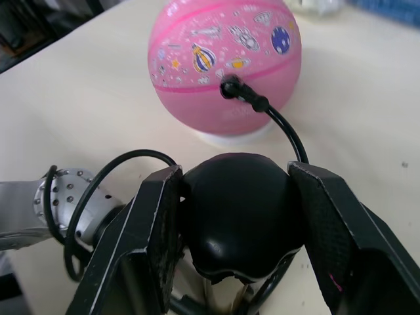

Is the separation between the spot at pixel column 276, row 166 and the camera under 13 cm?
yes
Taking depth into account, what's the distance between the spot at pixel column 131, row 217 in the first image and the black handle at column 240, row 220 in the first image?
3.2 cm
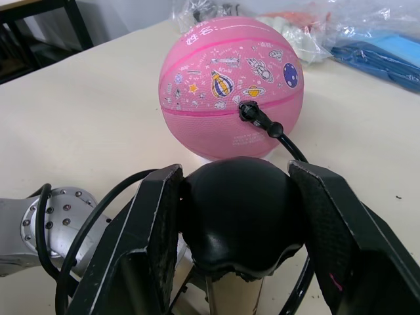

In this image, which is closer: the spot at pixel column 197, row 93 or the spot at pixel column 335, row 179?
the spot at pixel column 335, row 179
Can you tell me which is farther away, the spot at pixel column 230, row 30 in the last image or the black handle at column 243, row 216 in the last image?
the spot at pixel column 230, row 30 in the last image
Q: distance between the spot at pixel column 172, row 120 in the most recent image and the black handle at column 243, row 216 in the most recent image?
22.8 cm
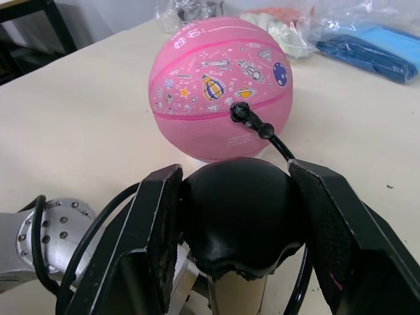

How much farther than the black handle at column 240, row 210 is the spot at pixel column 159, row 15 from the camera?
64.5 cm
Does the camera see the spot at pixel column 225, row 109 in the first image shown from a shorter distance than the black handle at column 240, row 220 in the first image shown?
no
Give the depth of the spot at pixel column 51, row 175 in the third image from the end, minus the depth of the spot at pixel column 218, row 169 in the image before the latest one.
14.5 cm
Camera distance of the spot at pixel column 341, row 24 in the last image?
51.0 cm
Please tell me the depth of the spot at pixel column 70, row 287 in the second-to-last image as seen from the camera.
17.7 cm
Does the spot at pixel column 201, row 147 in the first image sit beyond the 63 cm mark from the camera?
no
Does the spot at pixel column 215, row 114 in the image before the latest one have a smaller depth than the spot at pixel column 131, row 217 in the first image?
no
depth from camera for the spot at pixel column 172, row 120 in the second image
29.0 cm
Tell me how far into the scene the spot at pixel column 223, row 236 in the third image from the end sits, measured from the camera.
7.6 cm
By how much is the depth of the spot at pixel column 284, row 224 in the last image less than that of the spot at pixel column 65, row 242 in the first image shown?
13.7 cm
